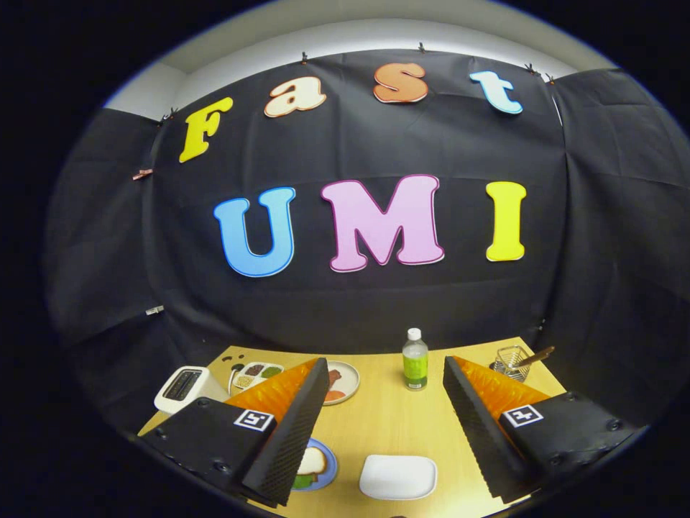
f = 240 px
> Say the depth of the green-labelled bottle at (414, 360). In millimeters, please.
roughly 467 millimeters
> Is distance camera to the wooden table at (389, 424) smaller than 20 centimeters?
no
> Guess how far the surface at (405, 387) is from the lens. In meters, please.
roughly 0.528 meters
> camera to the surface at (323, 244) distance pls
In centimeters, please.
roughly 73.4 centimeters
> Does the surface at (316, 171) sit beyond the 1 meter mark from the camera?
no
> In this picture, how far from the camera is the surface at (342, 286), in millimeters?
roughly 750 millimeters
